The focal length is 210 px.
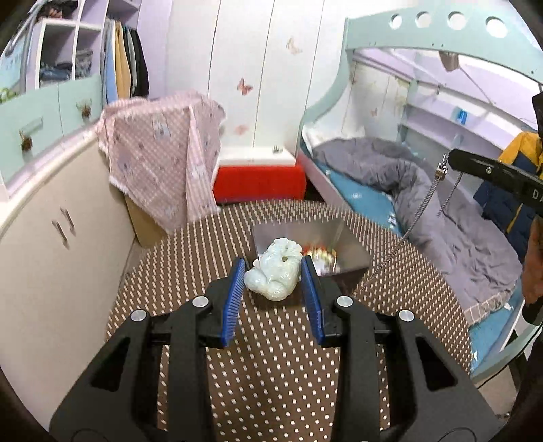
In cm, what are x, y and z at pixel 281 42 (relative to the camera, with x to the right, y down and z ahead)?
(6.5, -125.2, 119.8)

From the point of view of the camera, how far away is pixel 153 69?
1.036 m

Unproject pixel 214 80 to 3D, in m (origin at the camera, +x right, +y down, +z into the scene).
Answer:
(-0.426, -0.950, 1.282)

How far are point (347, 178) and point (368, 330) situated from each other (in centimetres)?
128.2

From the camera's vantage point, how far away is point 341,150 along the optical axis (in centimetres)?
139.6

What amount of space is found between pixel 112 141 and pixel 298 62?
138.2cm

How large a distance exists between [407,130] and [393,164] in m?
1.166

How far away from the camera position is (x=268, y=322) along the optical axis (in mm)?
229

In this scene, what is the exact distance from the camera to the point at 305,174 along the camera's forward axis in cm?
160.3

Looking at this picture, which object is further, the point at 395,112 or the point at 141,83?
the point at 395,112

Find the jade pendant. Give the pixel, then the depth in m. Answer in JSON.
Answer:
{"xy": [274, 272], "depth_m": 0.113}

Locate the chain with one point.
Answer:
[421,211]

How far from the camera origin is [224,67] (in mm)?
1239

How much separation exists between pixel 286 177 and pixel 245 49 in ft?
3.357

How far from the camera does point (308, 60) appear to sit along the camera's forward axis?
131.7 centimetres

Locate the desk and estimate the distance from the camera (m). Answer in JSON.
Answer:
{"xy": [272, 374], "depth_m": 0.174}

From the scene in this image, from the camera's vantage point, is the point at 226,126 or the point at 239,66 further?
the point at 226,126

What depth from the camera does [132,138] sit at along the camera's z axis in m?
0.759

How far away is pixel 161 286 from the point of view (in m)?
0.245
